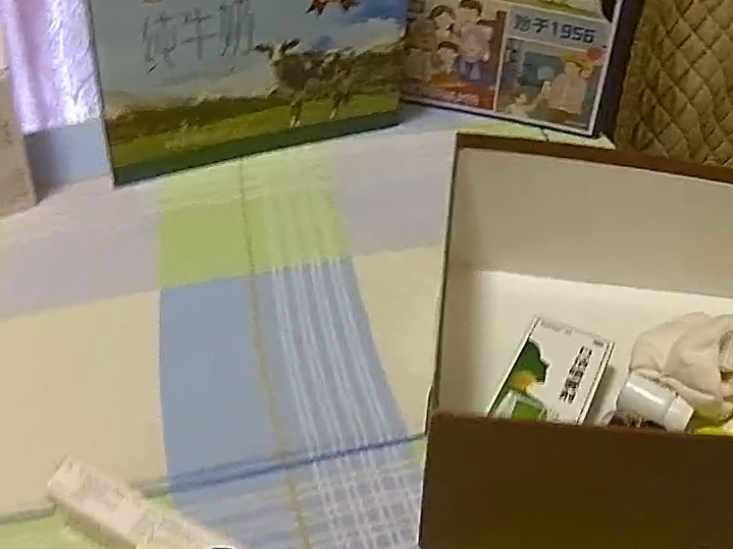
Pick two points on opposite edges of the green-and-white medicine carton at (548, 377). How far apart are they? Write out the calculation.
True size ≈ 5.6 cm
Opposite edges: (511, 363), (597, 397)
Size in pixels = sqrt((597 - 511)^2 + (397 - 363)^2) = 92 px
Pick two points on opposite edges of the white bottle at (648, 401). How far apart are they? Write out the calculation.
True size ≈ 4.9 cm
Opposite edges: (619, 392), (692, 416)
Size in pixels = sqrt((692 - 619)^2 + (416 - 392)^2) = 77 px
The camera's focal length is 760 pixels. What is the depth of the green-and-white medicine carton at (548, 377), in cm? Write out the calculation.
Depth = focal length * true size / size in pixels = 760 * 5.6 / 92 = 46.3 cm
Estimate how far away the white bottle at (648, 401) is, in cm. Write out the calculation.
Depth = focal length * true size / size in pixels = 760 * 4.9 / 77 = 48.4 cm
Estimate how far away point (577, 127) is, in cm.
72.5
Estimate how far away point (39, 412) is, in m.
0.435
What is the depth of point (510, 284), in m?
0.564
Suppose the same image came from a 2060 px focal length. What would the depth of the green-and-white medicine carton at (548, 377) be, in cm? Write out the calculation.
Depth = focal length * true size / size in pixels = 2060 * 5.6 / 92 = 125.4 cm
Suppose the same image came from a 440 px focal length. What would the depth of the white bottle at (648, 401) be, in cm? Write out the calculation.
Depth = focal length * true size / size in pixels = 440 * 4.9 / 77 = 28.0 cm
